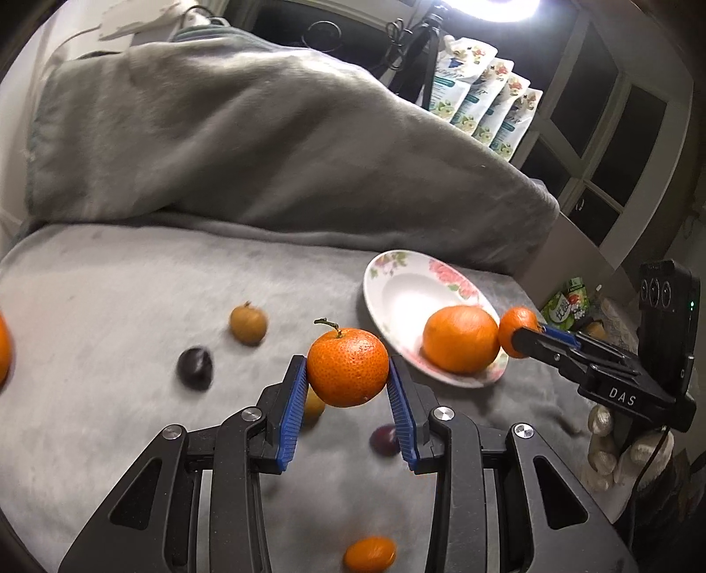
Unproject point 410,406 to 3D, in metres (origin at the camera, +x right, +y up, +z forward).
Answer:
(0.020, -0.036, 0.079)

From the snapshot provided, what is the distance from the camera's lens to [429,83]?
291 millimetres

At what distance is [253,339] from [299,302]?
6.6 cm

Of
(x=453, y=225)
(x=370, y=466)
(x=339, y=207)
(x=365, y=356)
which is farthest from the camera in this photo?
(x=453, y=225)

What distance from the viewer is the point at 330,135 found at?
241mm

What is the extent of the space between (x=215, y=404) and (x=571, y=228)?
28.67 inches

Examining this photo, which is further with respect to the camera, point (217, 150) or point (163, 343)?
point (217, 150)

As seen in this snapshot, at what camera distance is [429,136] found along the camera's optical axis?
0.261m

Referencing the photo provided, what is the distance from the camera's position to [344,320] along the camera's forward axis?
0.245m

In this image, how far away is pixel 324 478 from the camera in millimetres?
139

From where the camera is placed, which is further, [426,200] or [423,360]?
[426,200]

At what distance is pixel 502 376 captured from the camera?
0.263 metres

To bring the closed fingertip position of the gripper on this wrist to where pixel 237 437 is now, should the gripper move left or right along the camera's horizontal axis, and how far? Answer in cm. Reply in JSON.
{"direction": "left", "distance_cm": 3.0}

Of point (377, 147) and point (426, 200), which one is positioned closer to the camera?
point (377, 147)

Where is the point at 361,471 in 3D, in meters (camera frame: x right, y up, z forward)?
(0.009, -0.116, 0.149)

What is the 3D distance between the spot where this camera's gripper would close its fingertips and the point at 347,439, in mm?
73

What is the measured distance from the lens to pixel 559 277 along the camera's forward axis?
61.5 cm

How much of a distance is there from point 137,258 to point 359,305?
0.224 meters

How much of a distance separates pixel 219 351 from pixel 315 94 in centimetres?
23.8

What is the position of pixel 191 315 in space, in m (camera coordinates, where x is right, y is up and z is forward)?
(-0.122, -0.017, 0.187)

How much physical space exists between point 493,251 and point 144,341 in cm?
50.5

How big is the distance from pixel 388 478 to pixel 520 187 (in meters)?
0.428

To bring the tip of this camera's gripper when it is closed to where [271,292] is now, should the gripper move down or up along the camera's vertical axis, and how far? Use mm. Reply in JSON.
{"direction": "up", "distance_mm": 35}

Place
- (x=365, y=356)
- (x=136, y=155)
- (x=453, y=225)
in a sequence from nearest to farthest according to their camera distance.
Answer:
(x=365, y=356), (x=136, y=155), (x=453, y=225)

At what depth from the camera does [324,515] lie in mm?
119

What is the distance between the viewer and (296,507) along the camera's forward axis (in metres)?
0.119

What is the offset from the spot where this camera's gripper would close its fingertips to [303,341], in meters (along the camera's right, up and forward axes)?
(-0.035, -0.004, 0.082)
